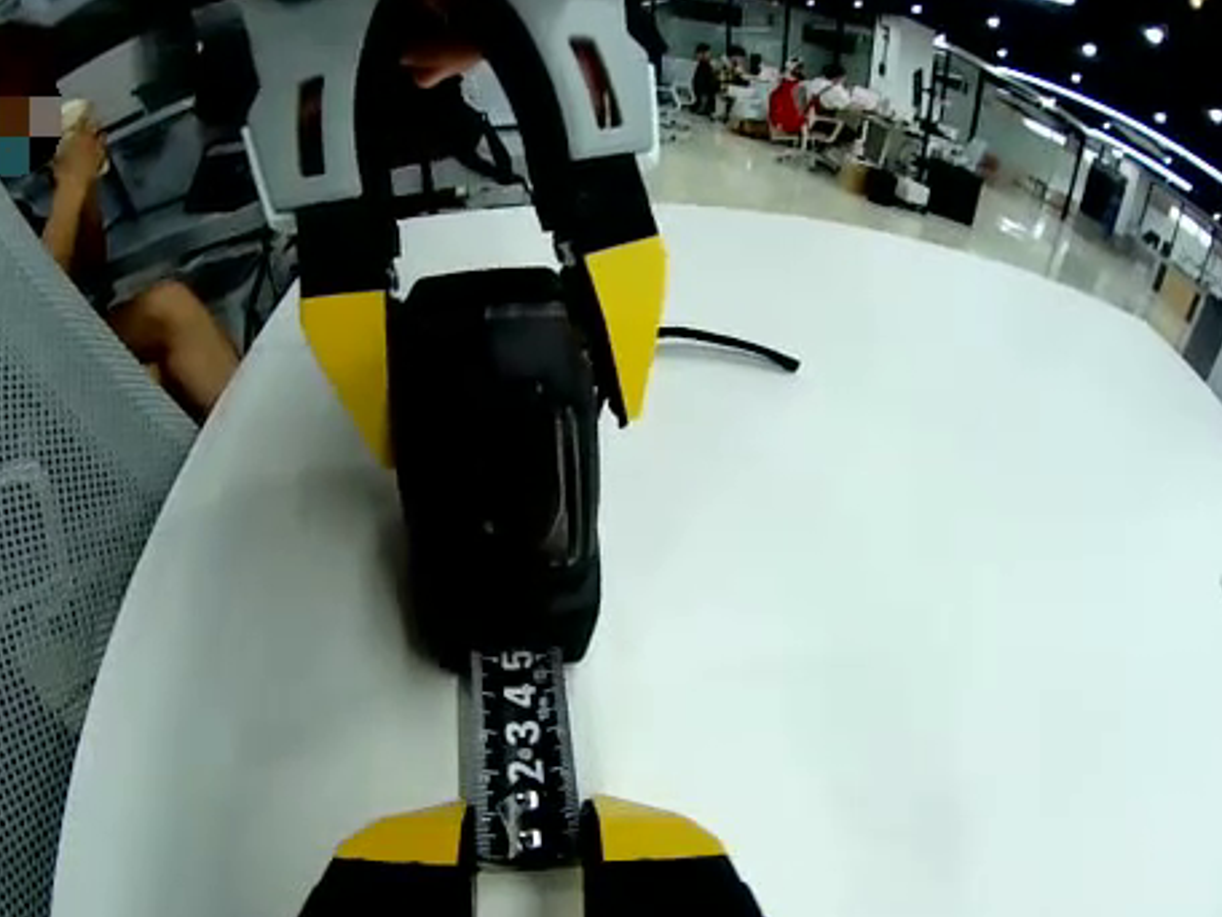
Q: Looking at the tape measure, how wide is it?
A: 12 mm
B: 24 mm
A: B: 24 mm
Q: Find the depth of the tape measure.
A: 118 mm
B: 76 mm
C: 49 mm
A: A: 118 mm
